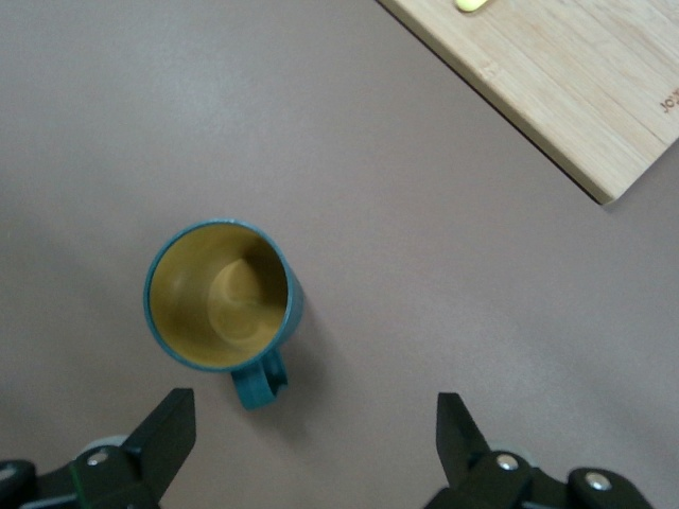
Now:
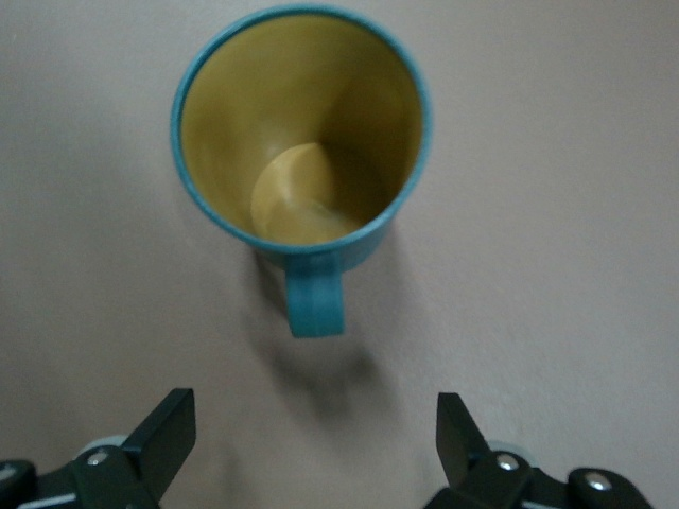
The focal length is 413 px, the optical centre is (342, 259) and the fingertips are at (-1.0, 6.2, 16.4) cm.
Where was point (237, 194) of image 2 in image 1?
[196, 324]
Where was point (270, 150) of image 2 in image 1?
[212, 271]
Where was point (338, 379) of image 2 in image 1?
[297, 418]
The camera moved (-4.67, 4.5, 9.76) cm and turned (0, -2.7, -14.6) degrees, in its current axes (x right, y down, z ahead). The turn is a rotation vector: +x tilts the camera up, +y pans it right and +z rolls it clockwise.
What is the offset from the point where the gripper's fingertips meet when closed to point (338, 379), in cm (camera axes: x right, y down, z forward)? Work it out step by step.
Match in image 1: (297, 418)
Lens distortion: small
Corrected for the turn = (297, 418) rotated by (0, 2.7, 14.6) degrees = (278, 403)
Parallax in x = 278 - 338 = -60 px
Pixels from centre = 278 - 342 = -64 px
Depth = (focal length * move right - pixels from centre * move ahead) / parallax = (413 * (-4.67) - (-64) * 9.76) / (-60) = (-1928.71 - (-624.64)) / (-60) = -1304.07 / (-60) = 21.7 cm
Right of the camera = (x - centre x) * depth / focal length = (338 - 342) * 21.7 / 413 = -0.2 cm
Down from the camera = (y - centre y) * depth / focal length = (379 - 259) * 21.7 / 413 = 6.3 cm
From the fingertips = (right, down, depth) - fingertips = (-0.2, 6.3, 21.7) - (-1.0, 6.2, 16.4) = (0.8, 0.1, 5.3) cm
Is that point where the fingertips would close? no
